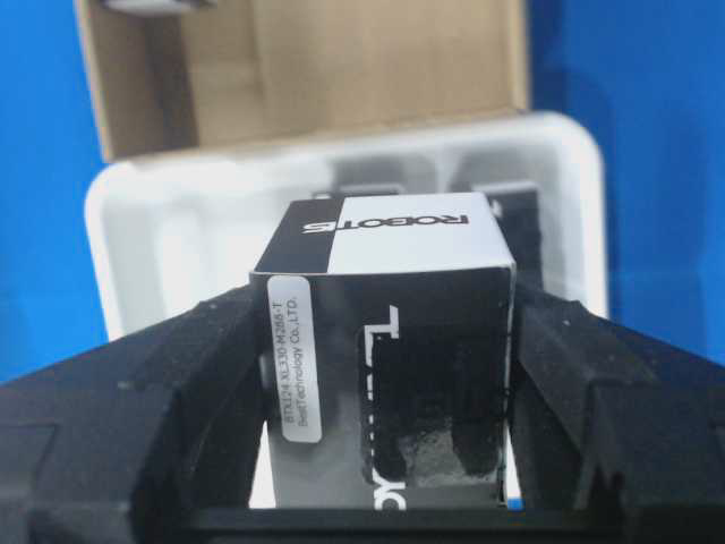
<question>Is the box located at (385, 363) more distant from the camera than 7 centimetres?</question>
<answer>yes</answer>
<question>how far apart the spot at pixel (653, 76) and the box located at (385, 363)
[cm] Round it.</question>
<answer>Best guess: 34 centimetres.</answer>
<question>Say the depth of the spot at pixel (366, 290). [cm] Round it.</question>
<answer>The spot at pixel (366, 290) sits about 12 centimetres away.</answer>
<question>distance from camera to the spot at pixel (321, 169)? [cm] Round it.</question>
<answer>That's 44 centimetres.</answer>
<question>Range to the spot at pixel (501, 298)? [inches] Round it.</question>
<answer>Around 5 inches.</answer>
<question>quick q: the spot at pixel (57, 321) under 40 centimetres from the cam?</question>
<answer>no</answer>
